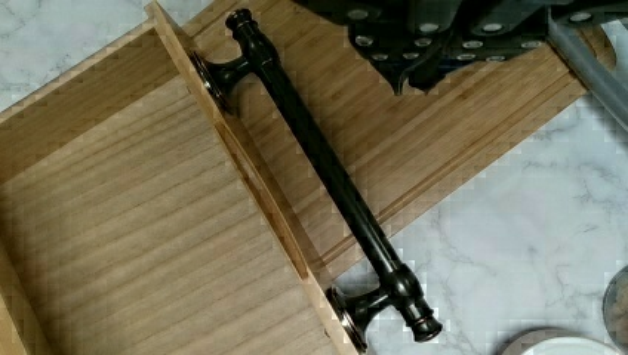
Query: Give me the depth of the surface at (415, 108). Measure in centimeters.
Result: 43 centimeters
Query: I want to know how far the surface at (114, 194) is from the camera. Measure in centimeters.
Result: 45 centimeters
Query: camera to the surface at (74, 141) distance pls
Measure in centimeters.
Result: 46 centimeters
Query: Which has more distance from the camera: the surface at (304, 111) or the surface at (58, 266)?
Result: the surface at (58, 266)
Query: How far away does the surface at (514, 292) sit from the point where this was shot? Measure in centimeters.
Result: 42 centimeters
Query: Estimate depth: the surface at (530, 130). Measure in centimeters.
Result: 42 centimeters
